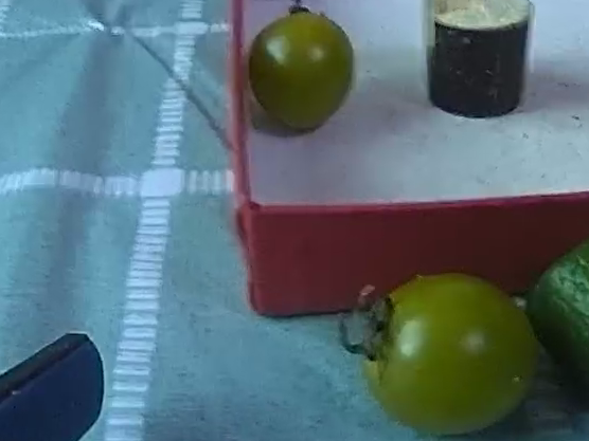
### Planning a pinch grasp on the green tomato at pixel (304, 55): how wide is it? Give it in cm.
3.4

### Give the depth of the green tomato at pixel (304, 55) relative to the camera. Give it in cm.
23.5

